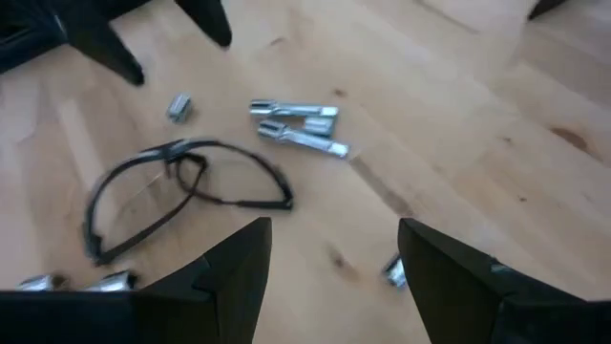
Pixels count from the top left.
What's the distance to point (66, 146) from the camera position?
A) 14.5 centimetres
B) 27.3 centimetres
B)
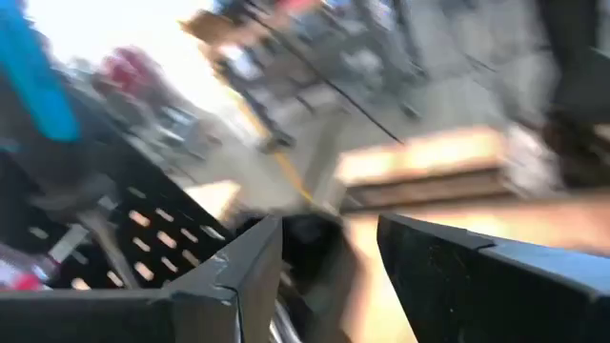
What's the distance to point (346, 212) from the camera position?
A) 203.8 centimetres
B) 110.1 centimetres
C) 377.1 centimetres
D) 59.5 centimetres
D)
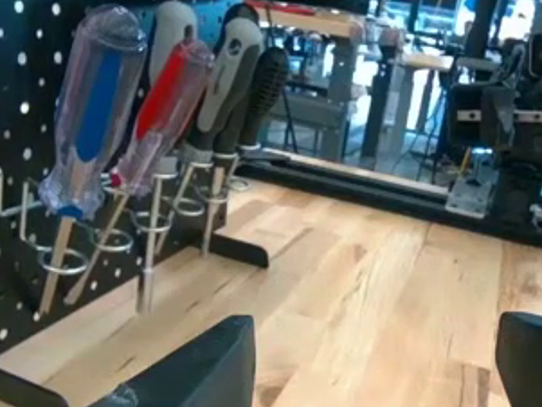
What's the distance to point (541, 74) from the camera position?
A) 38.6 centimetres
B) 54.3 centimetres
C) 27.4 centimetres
B)
